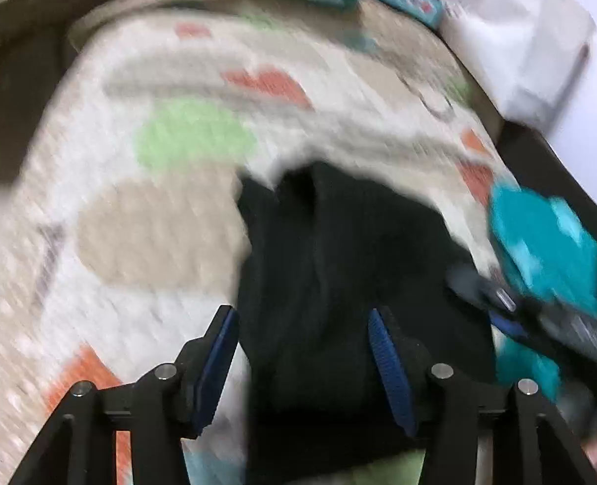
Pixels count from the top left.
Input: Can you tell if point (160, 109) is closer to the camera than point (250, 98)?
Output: yes
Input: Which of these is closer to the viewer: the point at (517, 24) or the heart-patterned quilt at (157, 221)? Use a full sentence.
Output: Between the point at (517, 24) and the heart-patterned quilt at (157, 221), the one more in the foreground is the heart-patterned quilt.
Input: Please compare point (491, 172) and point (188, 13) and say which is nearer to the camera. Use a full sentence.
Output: Depth-wise, of point (491, 172) and point (188, 13), the nearer is point (188, 13).
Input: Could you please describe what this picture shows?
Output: A black gripper with blue pads is positioned over a dark piece of fabric lying on a pale, colourfully patterned cover, with a teal item and something white off to the right.
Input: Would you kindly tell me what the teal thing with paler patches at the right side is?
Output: It looks like a piece of teal fabric with lighter shapes on it, though its exact use isn't clear.
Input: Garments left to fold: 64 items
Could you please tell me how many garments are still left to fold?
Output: 64 items
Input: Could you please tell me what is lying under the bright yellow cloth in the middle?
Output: The cloth is black, not yellow; a patterned cover is under it.
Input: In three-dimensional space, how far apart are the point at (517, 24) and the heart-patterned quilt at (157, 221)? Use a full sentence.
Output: The straight-line distance between the point at (517, 24) and the heart-patterned quilt at (157, 221) is 646 millimetres.
